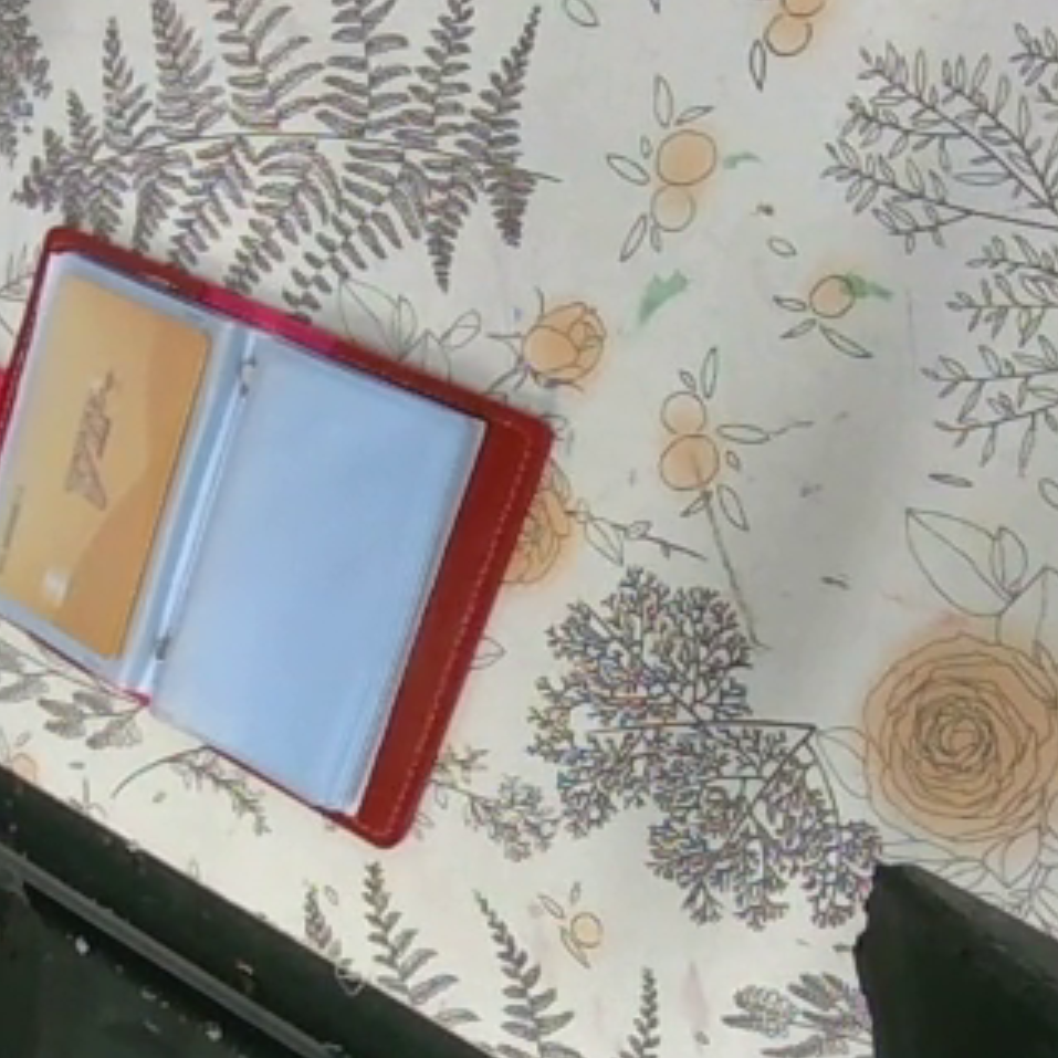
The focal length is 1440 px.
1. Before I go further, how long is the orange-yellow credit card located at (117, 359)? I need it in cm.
8.5 cm.
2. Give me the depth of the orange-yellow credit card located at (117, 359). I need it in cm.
35.5 cm.
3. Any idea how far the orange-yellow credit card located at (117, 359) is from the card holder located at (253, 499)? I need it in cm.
5.6 cm.
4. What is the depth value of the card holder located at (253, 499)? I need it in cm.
33.7 cm.
